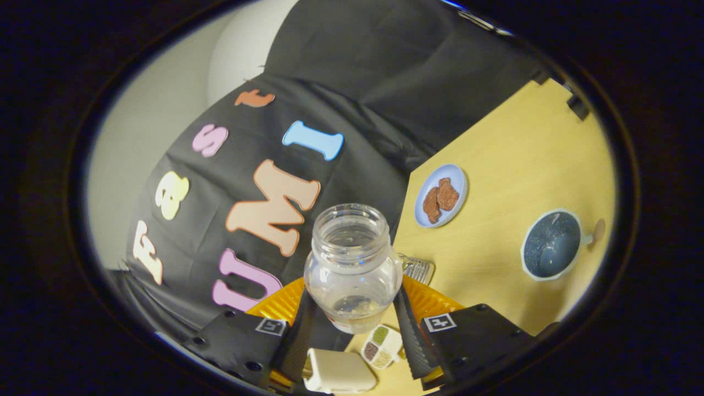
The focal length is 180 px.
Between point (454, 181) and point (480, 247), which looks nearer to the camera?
point (480, 247)

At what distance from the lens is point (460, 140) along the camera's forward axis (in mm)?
524

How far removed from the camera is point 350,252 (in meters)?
0.081

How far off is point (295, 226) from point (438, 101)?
2.845ft

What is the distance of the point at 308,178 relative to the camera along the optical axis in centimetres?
70.5

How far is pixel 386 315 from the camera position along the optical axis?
37.0 centimetres

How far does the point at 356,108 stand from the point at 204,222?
3.245 ft

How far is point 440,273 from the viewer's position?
32.4 cm

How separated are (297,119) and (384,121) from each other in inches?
18.17

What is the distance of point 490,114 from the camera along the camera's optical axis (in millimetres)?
413

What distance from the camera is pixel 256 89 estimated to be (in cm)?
80.8

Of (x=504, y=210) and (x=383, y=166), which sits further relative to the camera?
(x=383, y=166)

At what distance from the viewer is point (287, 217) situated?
62.9cm

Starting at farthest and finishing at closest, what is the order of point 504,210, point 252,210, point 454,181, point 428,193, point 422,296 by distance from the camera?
point 252,210 → point 428,193 → point 454,181 → point 504,210 → point 422,296

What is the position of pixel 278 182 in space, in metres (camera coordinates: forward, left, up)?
(0.660, 0.315, 0.100)

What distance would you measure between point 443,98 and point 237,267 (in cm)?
115.4

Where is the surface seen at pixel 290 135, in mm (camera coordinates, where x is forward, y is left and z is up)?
(758, 319, 381)

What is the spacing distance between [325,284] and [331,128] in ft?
2.933

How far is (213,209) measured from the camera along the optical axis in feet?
1.812

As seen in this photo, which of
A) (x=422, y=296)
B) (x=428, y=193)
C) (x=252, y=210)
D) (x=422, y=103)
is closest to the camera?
(x=422, y=296)

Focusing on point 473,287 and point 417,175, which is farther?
point 417,175

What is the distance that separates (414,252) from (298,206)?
0.448m

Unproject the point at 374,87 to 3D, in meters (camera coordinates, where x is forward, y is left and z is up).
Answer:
(0.720, -0.085, 0.679)
